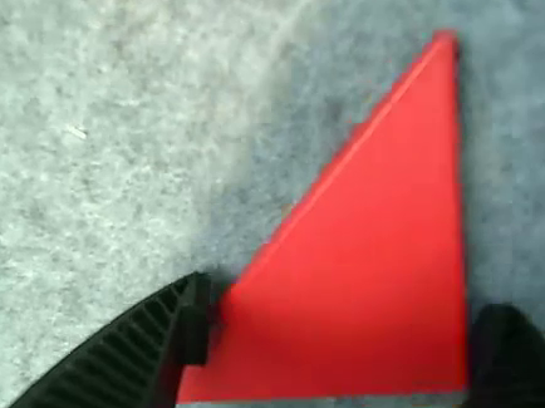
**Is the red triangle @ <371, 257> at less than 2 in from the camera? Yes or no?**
No

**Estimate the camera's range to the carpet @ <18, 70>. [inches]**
About 4.7 in from the camera.

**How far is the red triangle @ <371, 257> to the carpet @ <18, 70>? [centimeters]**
8.4 cm or so.

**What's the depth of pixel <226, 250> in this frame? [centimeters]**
I'd estimate 12.4 cm.

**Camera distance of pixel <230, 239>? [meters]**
The camera is 0.123 m from pixel <230, 239>.

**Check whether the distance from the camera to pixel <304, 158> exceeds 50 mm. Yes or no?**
Yes

